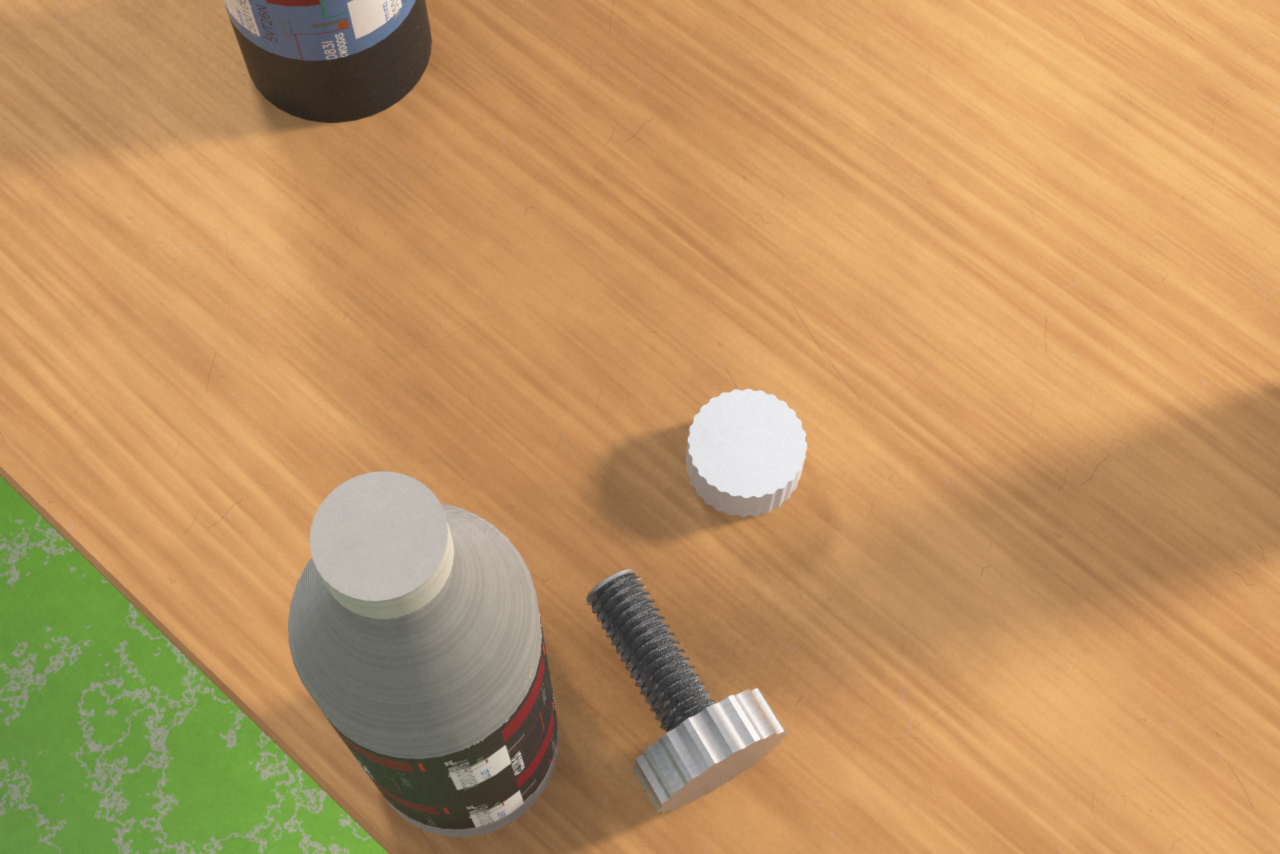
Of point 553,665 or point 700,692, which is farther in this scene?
point 553,665

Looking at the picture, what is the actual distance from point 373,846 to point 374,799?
76.1 cm

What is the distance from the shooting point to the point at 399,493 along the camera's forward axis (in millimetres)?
342

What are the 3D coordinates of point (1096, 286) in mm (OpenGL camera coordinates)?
(174, 54, -593)

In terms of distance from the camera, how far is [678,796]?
48.4cm

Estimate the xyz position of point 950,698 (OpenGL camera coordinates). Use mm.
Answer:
(105, -92, -527)

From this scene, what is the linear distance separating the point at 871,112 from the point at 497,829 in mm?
316

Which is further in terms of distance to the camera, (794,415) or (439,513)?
(794,415)

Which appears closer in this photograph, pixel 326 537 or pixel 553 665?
pixel 326 537

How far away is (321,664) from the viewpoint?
0.374 m

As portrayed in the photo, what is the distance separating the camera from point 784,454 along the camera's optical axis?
0.543 m

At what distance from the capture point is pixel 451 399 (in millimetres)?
571

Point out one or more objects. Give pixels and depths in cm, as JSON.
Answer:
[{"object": "bolt", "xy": [680, 702], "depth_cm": 49.4}]

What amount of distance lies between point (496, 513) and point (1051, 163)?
0.855 ft

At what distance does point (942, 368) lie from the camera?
57.8 centimetres

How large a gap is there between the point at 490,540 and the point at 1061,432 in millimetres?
263

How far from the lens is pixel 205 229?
23.61 inches

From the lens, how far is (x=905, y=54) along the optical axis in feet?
2.089
